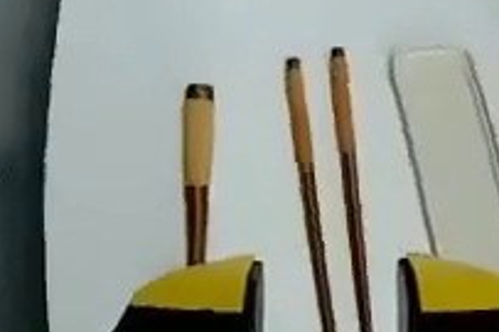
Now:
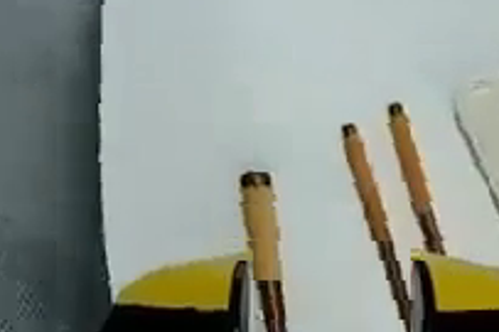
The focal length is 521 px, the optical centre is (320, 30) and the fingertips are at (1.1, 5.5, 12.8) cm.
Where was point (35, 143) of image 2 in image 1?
out of view
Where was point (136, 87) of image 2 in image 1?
out of view
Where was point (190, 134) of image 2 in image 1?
[144, 42]
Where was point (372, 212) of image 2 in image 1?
[299, 140]
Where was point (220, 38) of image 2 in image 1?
out of view
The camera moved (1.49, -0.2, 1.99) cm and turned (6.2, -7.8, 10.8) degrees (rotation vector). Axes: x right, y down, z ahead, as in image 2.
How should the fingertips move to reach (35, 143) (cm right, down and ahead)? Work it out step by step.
Same point in image 1: out of view, so can't triangulate
Estimated depth ~ 25.5 cm
Right of the camera ~ -15.9 cm
Down from the camera ~ 6.4 cm
From the fingertips = (right, down, depth) - fingertips = (-15.9, 6.4, 25.5) - (1.1, 5.5, 12.8) = (-17.0, 0.9, 12.7) cm
Would closing now pinch that exact spot? no
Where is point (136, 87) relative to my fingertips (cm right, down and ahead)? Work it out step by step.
Same point in image 1: out of view, so can't triangulate
Estimated depth ~ 28.7 cm
Right of the camera ~ -10.6 cm
Down from the camera ~ 3.3 cm
From the fingertips = (right, down, depth) - fingertips = (-10.6, 3.3, 28.7) - (1.1, 5.5, 12.8) = (-11.7, -2.2, 15.9) cm
Would closing now pinch that exact spot? no
